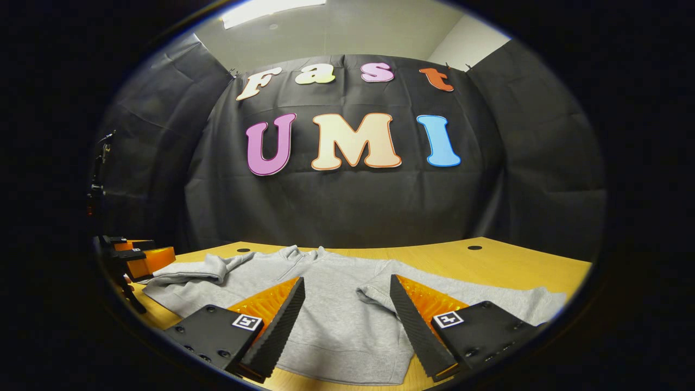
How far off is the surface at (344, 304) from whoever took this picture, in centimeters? around 25.2cm
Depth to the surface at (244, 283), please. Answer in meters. around 0.291m
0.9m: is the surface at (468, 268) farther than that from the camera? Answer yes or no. no
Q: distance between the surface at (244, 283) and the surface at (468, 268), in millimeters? around 552mm
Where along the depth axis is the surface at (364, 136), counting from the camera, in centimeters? around 70.0cm
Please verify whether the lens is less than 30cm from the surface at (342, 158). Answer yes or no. no
